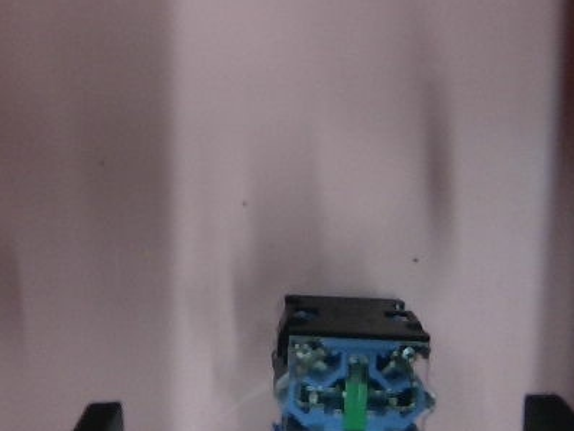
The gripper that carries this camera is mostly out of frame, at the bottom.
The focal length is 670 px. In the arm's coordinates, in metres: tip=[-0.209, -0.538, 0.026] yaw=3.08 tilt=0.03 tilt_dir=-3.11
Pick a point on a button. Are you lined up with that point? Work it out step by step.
Button: pixel (354, 395)
Where the gripper would land: (319, 414)
Gap right in the picture ~ 0.008 m
Gap up in the picture ~ 0.007 m
Picture right, in the arm's axes = (cos(yaw), sin(yaw)) = (cos(3.08), sin(3.08)) = (-0.998, 0.062)
Picture up, in the arm's axes = (-sin(yaw), cos(yaw)) = (-0.062, -0.998)
Move = gap right * picture right + gap up * picture up = 0.008 * (-0.998, 0.062) + 0.007 * (-0.062, -0.998) = (-0.008, -0.006) m
Target = tip + move = (-0.209, -0.538) + (-0.008, -0.006) = (-0.217, -0.544) m
Length of the move = sqrt((-0.008)**2 + (-0.006)**2) = 0.010 m
Lined up (within 0.02 m)? 0.010 < 0.02, so yes
